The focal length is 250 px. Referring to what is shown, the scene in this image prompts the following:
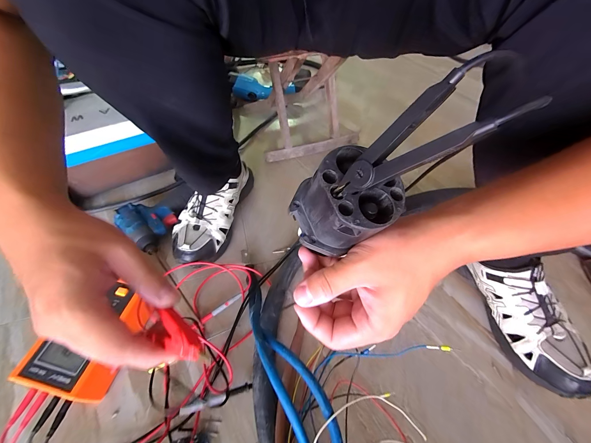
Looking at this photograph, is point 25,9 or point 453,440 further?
point 453,440

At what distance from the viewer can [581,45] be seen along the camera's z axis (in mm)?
169

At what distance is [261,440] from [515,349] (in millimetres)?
384

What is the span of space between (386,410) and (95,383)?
0.40m

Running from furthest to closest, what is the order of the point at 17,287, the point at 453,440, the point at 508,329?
1. the point at 17,287
2. the point at 508,329
3. the point at 453,440

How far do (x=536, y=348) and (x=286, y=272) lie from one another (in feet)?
1.23

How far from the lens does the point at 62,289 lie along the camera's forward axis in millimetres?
159

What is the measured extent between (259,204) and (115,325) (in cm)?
44.3

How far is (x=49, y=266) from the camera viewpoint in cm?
16.4

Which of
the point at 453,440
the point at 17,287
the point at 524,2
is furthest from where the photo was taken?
the point at 17,287

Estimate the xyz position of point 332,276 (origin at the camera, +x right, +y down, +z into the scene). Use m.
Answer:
(0.027, 0.041, 0.185)

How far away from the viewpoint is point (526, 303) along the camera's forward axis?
1.206 feet

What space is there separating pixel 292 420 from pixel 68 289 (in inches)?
9.96

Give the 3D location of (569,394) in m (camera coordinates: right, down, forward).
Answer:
(0.368, 0.233, 0.338)

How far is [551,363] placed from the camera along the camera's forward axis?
339mm

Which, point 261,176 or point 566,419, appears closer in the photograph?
point 566,419

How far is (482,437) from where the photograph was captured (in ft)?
1.11

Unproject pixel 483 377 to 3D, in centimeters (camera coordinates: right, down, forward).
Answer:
(28.6, 23.6, 38.1)

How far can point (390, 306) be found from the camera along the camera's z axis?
17.3 centimetres

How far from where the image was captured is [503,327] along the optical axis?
382 millimetres

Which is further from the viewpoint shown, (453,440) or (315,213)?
(453,440)

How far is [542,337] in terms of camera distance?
35.3 cm

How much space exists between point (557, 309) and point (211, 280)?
0.55 meters
